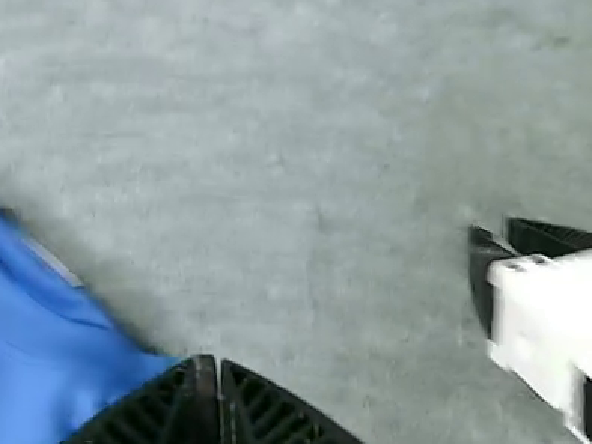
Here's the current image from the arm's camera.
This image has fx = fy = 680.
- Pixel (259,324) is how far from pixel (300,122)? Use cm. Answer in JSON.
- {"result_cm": 10}
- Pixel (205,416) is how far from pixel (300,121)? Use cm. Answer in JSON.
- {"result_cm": 25}
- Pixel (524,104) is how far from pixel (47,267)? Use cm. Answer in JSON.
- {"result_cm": 25}
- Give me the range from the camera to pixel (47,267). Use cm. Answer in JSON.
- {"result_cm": 31}
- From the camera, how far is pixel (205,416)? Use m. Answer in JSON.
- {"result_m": 0.12}
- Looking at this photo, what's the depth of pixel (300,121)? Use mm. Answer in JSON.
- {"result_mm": 349}
